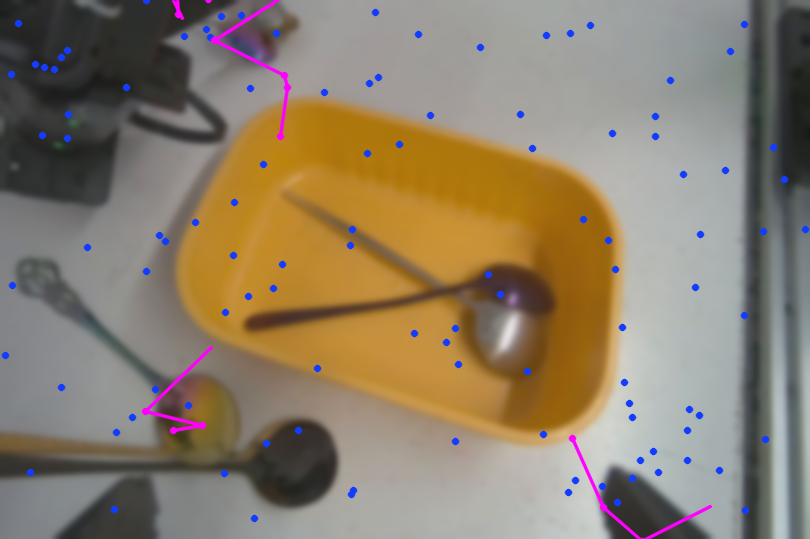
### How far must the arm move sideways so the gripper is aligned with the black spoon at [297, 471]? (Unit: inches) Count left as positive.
+1.2

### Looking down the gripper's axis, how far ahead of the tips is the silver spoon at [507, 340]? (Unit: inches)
6.7

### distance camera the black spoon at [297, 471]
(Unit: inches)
10.4

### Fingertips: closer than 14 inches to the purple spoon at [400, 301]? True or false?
True.

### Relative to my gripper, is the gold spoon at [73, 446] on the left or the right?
left

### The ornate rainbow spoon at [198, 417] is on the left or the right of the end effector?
left

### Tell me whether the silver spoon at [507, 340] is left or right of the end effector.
right

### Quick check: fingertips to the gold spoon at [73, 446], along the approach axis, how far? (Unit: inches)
5.2

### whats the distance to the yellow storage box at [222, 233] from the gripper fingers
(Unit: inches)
9.2

